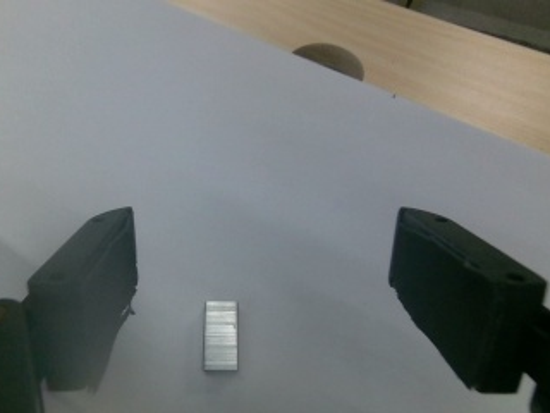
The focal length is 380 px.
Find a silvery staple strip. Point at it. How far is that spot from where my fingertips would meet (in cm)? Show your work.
Where the fingertips would meet: pixel (259, 227), depth ≈ 11.2 cm
Silvery staple strip: pixel (220, 310), depth ≈ 14.4 cm
Forward = object depth - fingertip depth = 14.4 - 11.2 = 3.2 cm
Right of the fingertips ≈ -1.2 cm
Down from the fingertips ≈ 3.4 cm
Distance = sqrt(forward^2 + right^2 + down^2) = sqrt(3.2^2 + (-1.2)^2 + 3.4^2) = 4.8 cm
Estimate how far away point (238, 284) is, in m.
0.151
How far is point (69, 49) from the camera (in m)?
0.220
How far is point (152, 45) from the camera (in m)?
0.218
